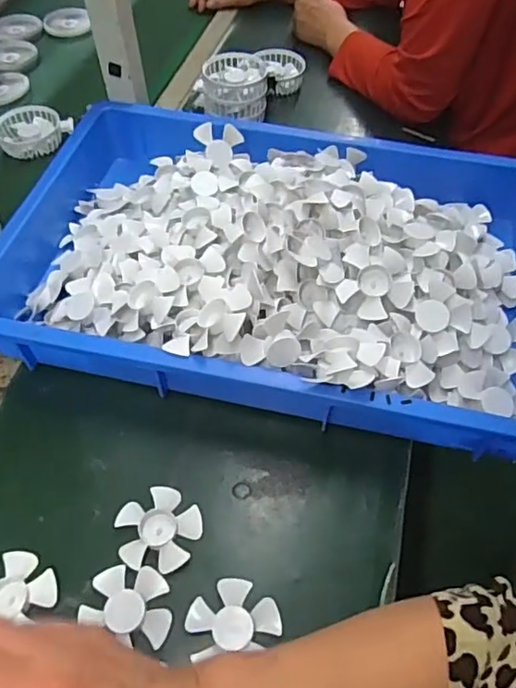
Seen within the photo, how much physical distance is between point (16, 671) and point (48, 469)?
0.961 feet

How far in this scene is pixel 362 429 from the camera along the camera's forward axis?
0.544 m

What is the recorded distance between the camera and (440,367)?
0.554m

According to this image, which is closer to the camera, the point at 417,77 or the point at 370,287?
the point at 370,287

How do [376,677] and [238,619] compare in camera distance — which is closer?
[376,677]

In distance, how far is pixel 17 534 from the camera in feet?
1.592

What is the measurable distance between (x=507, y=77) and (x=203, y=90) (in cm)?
41.5

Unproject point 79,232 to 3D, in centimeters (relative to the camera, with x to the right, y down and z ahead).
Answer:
(-21.0, -13.0, 66.6)

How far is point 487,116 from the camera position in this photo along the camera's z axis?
32.69 inches

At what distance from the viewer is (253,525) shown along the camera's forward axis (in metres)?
0.494

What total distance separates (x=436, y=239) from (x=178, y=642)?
0.438 meters

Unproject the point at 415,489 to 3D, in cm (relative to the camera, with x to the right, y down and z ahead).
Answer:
(33.4, 30.9, 121.5)

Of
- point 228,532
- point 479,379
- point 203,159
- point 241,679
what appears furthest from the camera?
point 203,159

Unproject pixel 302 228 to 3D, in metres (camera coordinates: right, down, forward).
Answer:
(0.045, -0.115, 0.574)

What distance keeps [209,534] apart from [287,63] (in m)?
0.722

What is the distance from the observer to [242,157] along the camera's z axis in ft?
2.152

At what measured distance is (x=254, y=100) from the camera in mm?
786

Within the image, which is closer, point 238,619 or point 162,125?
point 238,619

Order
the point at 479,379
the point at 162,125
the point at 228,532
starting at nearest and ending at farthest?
1. the point at 228,532
2. the point at 479,379
3. the point at 162,125

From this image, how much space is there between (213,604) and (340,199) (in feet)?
1.330

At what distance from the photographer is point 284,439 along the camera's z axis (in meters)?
0.544

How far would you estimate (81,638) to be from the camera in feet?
0.871
